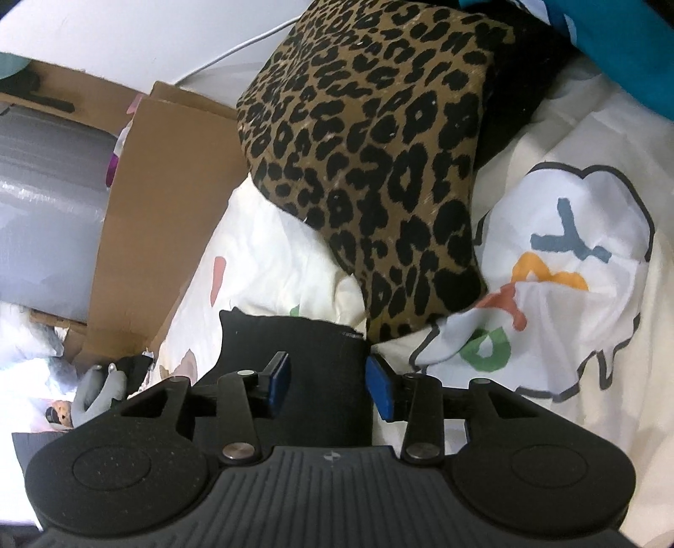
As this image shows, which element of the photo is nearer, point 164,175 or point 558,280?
point 558,280

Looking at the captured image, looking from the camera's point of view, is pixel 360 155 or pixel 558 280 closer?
pixel 558 280

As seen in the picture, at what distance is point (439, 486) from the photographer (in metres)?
0.046

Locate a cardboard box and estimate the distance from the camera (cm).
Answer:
(160, 202), 45.5 cm

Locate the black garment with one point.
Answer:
[295, 363]

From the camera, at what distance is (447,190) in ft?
0.449

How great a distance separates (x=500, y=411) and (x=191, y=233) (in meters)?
0.582

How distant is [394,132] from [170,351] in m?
0.639

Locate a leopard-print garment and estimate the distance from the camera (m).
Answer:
(371, 169), 0.171 m

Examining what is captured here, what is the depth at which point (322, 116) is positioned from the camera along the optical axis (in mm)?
188

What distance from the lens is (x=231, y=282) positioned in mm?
421

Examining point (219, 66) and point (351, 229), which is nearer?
point (351, 229)

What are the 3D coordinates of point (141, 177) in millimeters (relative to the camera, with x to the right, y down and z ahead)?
(-302, -172, 396)

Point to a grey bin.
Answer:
(46, 202)

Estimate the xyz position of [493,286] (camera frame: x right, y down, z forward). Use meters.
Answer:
(0.082, -0.001, 0.148)

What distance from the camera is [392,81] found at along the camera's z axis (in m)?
0.161

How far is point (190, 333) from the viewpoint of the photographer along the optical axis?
522 mm

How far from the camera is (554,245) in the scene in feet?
0.420

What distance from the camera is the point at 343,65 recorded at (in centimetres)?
19.0

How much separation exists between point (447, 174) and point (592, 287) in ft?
0.294

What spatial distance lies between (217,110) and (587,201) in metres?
0.425
